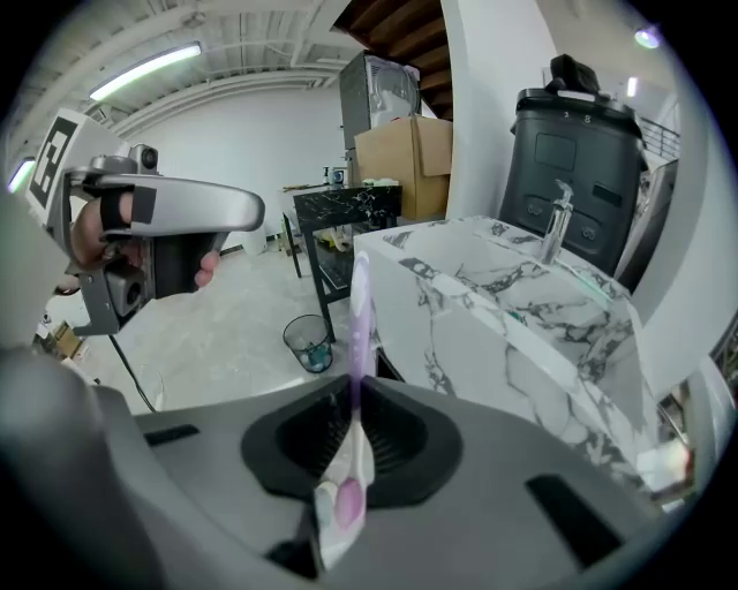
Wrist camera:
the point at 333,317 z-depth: 124.9 centimetres
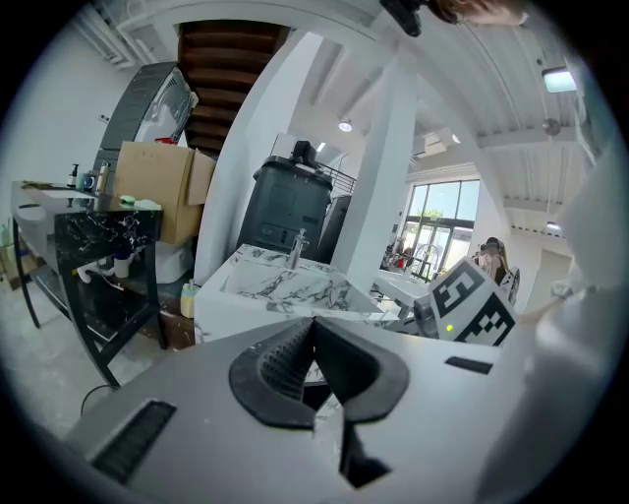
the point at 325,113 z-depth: 434.2 centimetres
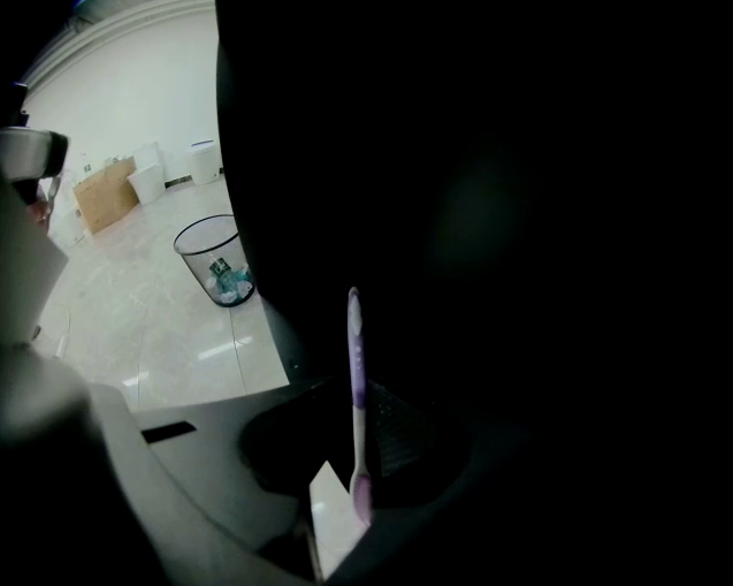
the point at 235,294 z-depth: 53.3 centimetres
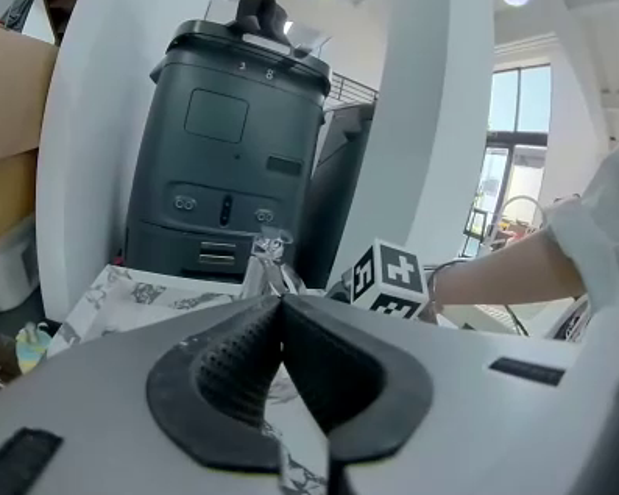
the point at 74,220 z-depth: 44.5 centimetres
